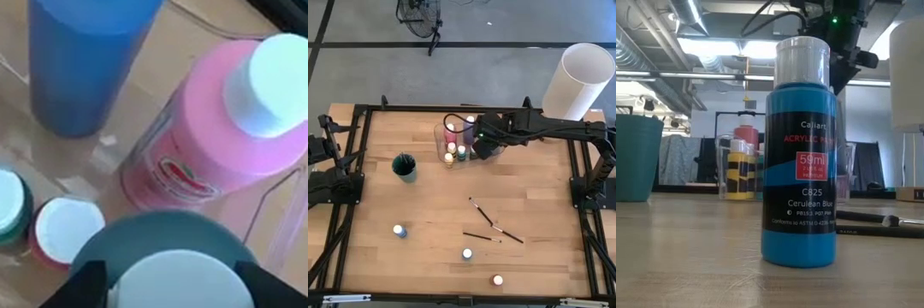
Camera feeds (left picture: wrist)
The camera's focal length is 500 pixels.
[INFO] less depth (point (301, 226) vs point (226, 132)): Point (226, 132).
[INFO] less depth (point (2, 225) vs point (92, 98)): Point (2, 225).
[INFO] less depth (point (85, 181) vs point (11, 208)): Point (11, 208).
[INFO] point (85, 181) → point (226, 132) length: 6 in.
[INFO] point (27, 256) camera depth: 11 in.
